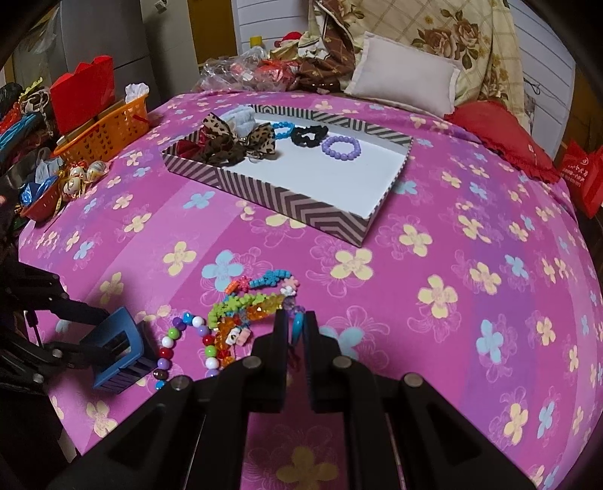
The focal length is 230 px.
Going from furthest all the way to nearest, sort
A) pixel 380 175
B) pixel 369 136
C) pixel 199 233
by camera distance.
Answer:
1. pixel 369 136
2. pixel 380 175
3. pixel 199 233

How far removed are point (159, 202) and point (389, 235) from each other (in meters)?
0.29

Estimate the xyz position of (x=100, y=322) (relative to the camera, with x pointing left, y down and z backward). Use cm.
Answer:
(16.2, 5.5, -14.1)

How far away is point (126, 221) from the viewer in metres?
0.26

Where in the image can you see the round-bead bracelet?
(170, 343)

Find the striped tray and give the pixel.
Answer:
[290, 205]

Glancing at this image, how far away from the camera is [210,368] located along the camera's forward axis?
143mm

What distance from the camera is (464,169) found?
11.85 inches

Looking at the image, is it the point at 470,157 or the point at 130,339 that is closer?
the point at 130,339

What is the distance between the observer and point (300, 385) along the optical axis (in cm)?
13.9

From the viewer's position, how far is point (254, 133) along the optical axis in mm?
285

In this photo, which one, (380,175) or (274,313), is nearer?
(274,313)

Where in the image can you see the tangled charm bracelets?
(249, 305)

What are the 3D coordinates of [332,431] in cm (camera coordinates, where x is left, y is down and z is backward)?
(-2.7, 11.3, -11.7)

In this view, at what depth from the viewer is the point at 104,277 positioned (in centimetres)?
20.3

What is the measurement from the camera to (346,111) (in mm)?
434

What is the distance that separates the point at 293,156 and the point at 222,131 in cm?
12.4

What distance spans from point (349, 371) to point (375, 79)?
919mm

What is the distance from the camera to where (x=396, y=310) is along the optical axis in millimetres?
167

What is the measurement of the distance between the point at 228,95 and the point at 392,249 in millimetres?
801
